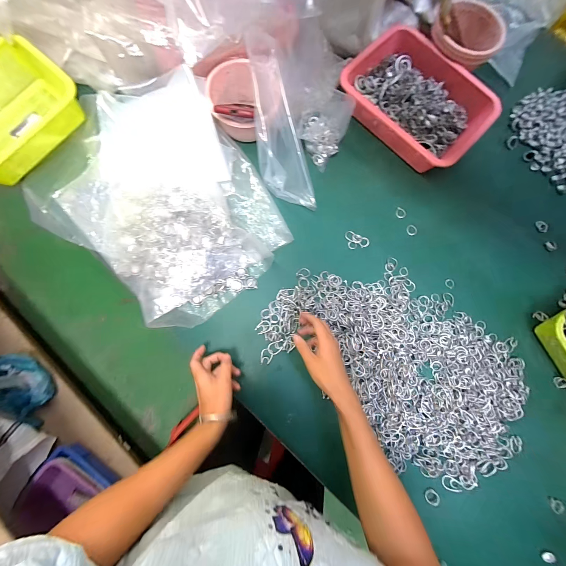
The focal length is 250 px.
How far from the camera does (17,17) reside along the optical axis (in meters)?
0.47

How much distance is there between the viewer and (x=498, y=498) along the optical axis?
0.47 m

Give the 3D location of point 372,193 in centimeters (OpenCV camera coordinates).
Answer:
(20.7, -20.6, 57.2)

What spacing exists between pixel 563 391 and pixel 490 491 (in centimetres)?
26.1

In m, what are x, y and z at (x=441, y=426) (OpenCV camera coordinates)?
(0.305, 0.277, 0.478)

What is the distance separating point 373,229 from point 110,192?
57.1cm

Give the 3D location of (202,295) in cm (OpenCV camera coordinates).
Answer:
(-16.1, 2.5, 49.4)

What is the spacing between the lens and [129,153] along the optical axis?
0.52 meters

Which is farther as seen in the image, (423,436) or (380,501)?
(423,436)

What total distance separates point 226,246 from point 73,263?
1106 mm

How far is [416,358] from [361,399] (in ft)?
0.46

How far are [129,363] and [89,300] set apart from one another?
0.35m

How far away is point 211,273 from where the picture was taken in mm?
491

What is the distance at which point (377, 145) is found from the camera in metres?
0.58

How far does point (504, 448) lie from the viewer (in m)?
0.48

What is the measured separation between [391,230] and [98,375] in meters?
1.37

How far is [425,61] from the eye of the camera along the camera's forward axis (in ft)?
1.95

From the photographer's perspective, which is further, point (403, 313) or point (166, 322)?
point (403, 313)

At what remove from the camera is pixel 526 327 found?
54.8cm

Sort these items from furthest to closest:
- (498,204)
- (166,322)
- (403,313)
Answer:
(498,204), (403,313), (166,322)

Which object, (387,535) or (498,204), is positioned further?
(498,204)

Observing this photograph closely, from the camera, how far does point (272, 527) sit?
0.640 ft

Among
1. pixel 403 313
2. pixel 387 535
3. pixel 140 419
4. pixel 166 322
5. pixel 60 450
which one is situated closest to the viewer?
pixel 387 535
